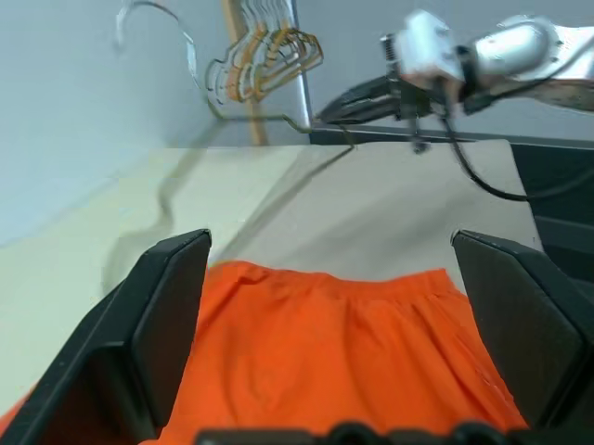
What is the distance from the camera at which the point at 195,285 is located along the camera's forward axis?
0.294 ft

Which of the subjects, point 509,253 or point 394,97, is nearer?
point 509,253

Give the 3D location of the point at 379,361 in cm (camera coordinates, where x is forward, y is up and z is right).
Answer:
(30.5, -11.6, 6.9)

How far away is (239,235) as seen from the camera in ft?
1.787

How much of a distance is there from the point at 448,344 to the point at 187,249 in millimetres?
279

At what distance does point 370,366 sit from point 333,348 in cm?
3.5

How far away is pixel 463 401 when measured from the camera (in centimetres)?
26.3

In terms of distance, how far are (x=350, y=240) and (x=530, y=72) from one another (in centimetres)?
26.4

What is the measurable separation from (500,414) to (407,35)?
29.2 cm

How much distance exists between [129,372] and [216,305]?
337mm

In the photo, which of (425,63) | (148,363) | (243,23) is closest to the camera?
(148,363)

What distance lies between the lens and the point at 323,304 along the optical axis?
36.1 centimetres

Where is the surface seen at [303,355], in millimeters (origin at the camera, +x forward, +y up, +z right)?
(320, -117, 7)

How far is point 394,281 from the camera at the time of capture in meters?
0.401

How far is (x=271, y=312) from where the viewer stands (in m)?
0.377

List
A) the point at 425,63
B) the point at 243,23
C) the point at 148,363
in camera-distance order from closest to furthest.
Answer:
the point at 148,363, the point at 425,63, the point at 243,23

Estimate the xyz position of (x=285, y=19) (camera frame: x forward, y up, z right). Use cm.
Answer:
(77.1, 42.7, -2.3)

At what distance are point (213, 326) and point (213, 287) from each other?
0.047 m

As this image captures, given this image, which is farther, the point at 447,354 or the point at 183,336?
the point at 447,354

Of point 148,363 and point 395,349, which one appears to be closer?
point 148,363

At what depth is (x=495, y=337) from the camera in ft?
0.280

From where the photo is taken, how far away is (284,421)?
10.85 inches

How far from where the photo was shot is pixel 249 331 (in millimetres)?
364
